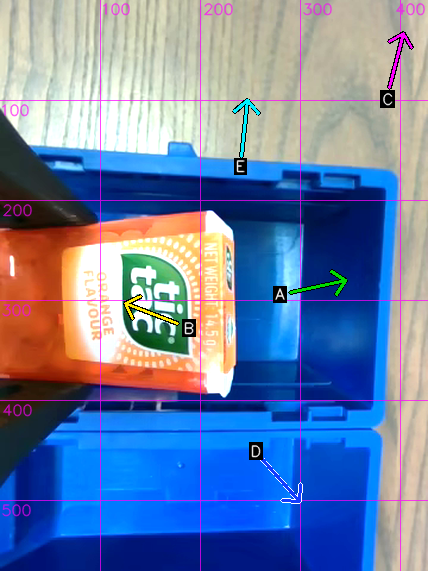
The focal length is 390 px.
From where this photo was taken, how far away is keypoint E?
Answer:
9in
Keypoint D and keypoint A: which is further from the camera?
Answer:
Keypoint D
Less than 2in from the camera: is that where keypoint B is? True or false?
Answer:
False
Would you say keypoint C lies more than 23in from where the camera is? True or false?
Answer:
False
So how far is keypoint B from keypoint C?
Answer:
10in
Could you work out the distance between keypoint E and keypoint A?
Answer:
5in
